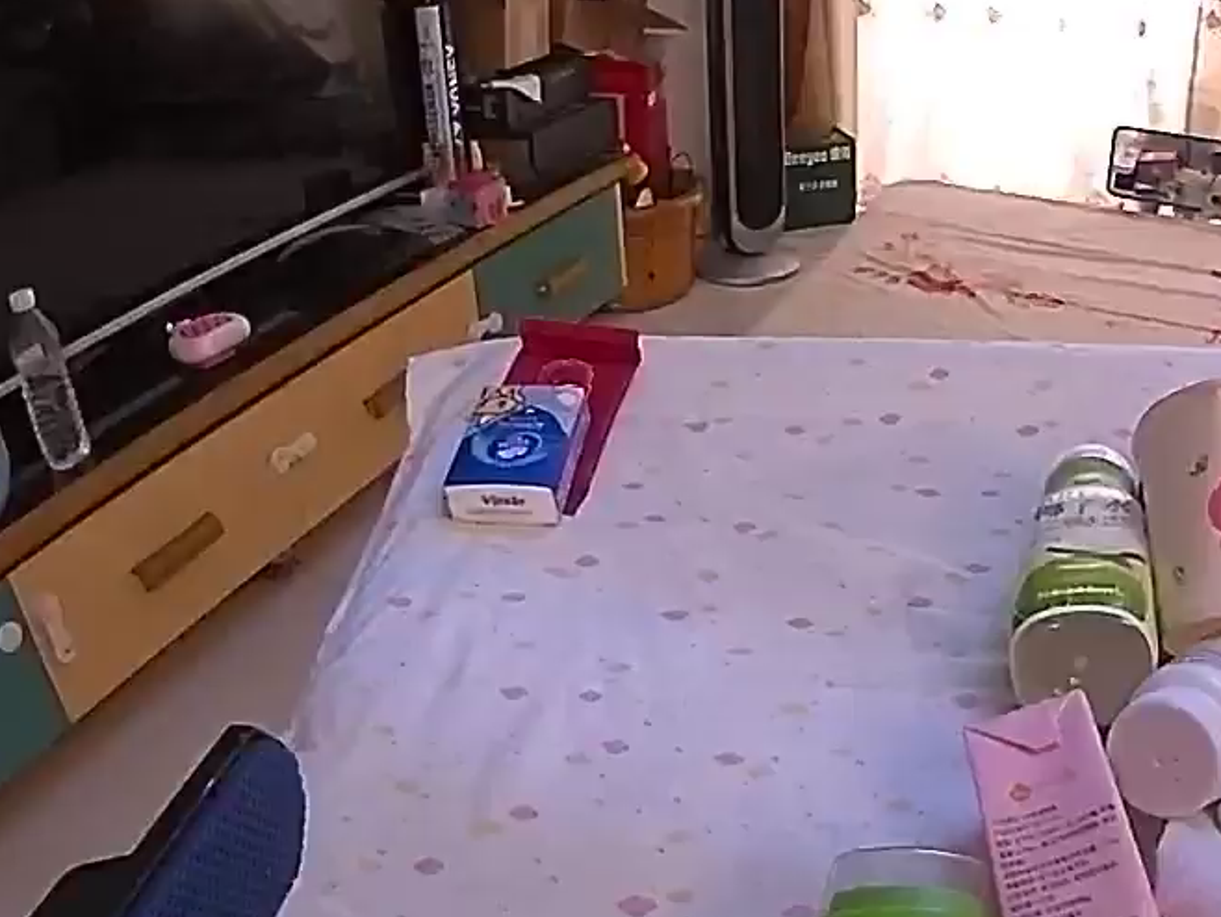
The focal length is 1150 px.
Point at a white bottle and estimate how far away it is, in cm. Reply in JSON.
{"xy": [1192, 726], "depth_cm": 31.4}
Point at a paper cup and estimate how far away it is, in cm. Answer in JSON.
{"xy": [1220, 518], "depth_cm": 36.9}
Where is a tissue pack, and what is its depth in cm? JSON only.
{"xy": [514, 453], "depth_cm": 52.2}
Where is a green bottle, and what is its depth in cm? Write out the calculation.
Position in the image: (1080, 583)
Edge pixels: (1015, 587), (1155, 587)
Size in pixels = 1155 − 1015 = 140 px
Physical size ≈ 4.9 cm
Distance = focal length × physical size / size in pixels = 1150 × 4.9 / 140 = 40.2 cm
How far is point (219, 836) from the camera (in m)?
0.086
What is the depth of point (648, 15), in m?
2.402
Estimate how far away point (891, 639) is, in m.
0.445
